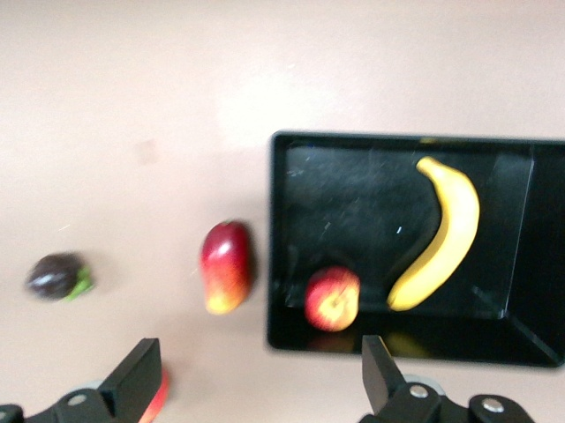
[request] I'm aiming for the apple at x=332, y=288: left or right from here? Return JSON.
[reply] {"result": "right"}
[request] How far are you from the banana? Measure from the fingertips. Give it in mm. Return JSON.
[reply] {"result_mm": 324}
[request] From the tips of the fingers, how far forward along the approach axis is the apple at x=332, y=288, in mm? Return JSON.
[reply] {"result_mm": 242}
